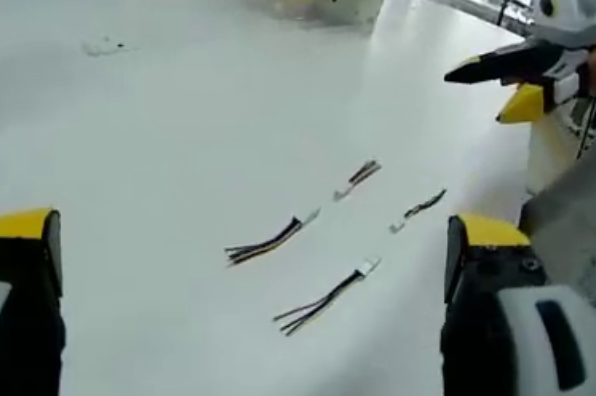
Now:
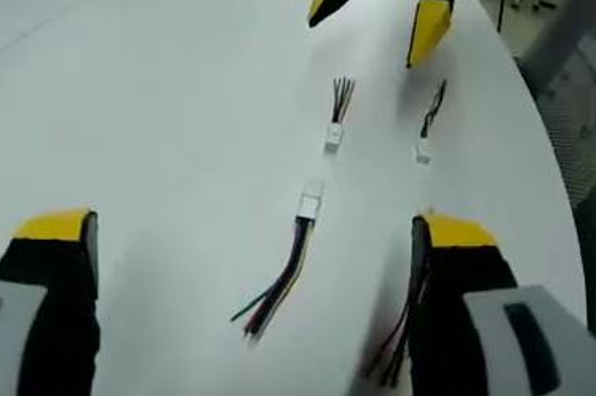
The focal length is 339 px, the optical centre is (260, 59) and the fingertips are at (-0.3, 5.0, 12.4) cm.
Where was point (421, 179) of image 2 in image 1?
[385, 240]
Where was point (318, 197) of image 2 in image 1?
[313, 214]
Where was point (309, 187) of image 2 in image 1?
[310, 207]
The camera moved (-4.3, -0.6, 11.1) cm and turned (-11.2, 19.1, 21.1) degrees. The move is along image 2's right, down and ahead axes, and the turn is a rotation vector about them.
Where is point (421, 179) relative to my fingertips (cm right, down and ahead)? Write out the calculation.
Match in image 1: (385, 240)
Lens distortion: too large to triangulate
Estimated depth ~ 18.1 cm
Right of the camera ~ 9.8 cm
Down from the camera ~ 7.3 cm
From the fingertips = (right, down, depth) - fingertips = (9.8, 7.3, 18.1) - (-0.3, 5.0, 12.4) = (10.1, 2.3, 5.7) cm
Would closing now pinch that exact spot? no
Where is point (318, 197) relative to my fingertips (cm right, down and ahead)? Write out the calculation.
Match in image 1: (313, 214)
Lens distortion: too large to triangulate
Estimated depth ~ 17.6 cm
Right of the camera ~ 3.3 cm
Down from the camera ~ 7.7 cm
From the fingertips = (right, down, depth) - fingertips = (3.3, 7.7, 17.6) - (-0.3, 5.0, 12.4) = (3.6, 2.7, 5.2) cm
Would closing now pinch that exact spot? no
